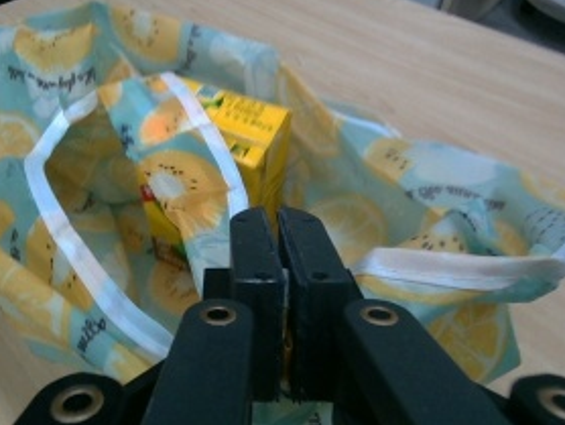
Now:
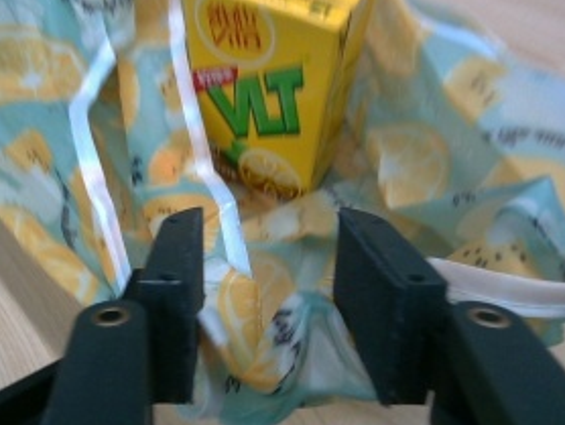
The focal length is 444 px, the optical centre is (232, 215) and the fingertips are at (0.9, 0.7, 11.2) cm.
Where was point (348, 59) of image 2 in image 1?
[272, 176]
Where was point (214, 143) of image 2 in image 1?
[164, 240]
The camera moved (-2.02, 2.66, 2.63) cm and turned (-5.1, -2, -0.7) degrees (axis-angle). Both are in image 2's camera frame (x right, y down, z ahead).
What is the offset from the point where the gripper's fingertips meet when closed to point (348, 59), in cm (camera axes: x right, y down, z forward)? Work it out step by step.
Match in image 1: (272, 176)
Lens distortion: small
Corrected for the turn = (272, 176) rotated by (5.1, 2, 0.7) degrees = (289, 136)
Parallax in y = 136 - 59 = 77 px
Pixels from centre = 136 - 215 = -79 px
Depth = (focal length * move down - pixels from centre * move ahead) / parallax = (444 * 2.66 - (-79) * 2.63) / 77 = (1181.04 - (-207.77)) / 77 = 1388.81 / 77 = 18.0 cm
Right of the camera = (x - centre x) * depth / focal length = (348 - 232) * 18.0 / 444 = 4.7 cm
Down from the camera = (y - centre y) * depth / focal length = (59 - 215) * 18.0 / 444 = -6.3 cm
Offset = (right, down, depth) - fingertips = (4.7, -6.3, 18.0) - (0.9, 0.7, 11.2) = (3.8, -7.0, 6.8) cm
Would the fingertips close on that exact spot? no
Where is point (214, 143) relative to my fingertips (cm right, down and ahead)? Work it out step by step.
Match in image 1: (164, 240)
Lens distortion: small
Corrected for the turn = (164, 240) rotated by (5.1, 2, 0.7) degrees = (180, 200)
Parallax in y = 200 - 143 = 57 px
Pixels from centre = 200 - 215 = -15 px
Depth = (focal length * move down - pixels from centre * move ahead) / parallax = (444 * 2.66 - (-15) * 2.63) / 57 = (1181.04 - (-39.45)) / 57 = 1220.49 / 57 = 21.4 cm
Right of the camera = (x - centre x) * depth / focal length = (214 - 232) * 21.4 / 444 = -0.9 cm
Down from the camera = (y - centre y) * depth / focal length = (143 - 215) * 21.4 / 444 = -3.5 cm
Offset = (right, down, depth) - fingertips = (-0.9, -3.5, 21.4) - (0.9, 0.7, 11.2) = (-1.8, -4.2, 10.2) cm
Would the fingertips close on that exact spot? no
